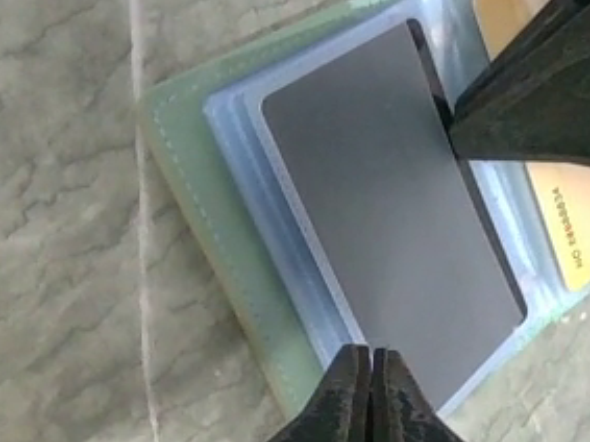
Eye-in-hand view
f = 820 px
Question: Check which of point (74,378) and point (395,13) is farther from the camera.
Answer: point (395,13)

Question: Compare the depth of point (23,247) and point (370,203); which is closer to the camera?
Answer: point (23,247)

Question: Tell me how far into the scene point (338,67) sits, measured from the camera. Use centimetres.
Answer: around 18.4 cm

